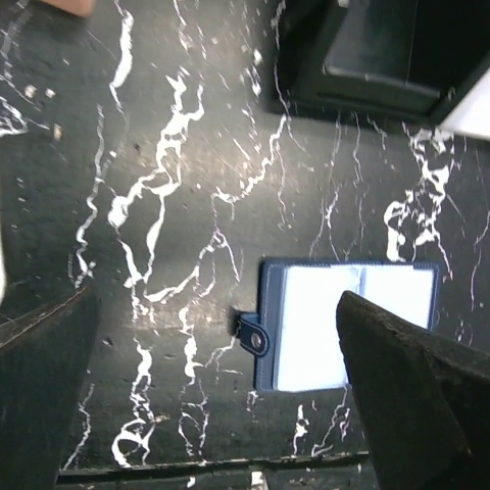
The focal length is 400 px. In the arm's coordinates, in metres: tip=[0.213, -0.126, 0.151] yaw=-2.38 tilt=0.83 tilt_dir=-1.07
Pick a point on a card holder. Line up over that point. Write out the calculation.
Card holder: pixel (261, 332)
Spot straight below the gripper: (167, 260)
Error right in the picture ≈ 0.061 m
Error up in the picture ≈ -0.049 m
Picture right, in the arm's axes = (cos(yaw), sin(yaw)) = (cos(-2.38), sin(-2.38)) = (-0.724, -0.690)
Picture up, in the arm's axes = (-sin(yaw), cos(yaw)) = (0.690, -0.724)
Move = error right · picture right + error up · picture up = 0.061 · (-0.724, -0.690) + (-0.049) · (0.690, -0.724) = (-0.078, -0.007) m
Goal = tip + move = (0.213, -0.126) + (-0.078, -0.007) = (0.135, -0.133) m
Length of the move = √((-0.078)² + (-0.007)²) = 0.078 m
Lined up already (within 0.02 m)? 0.078 ≥ 0.02, so no
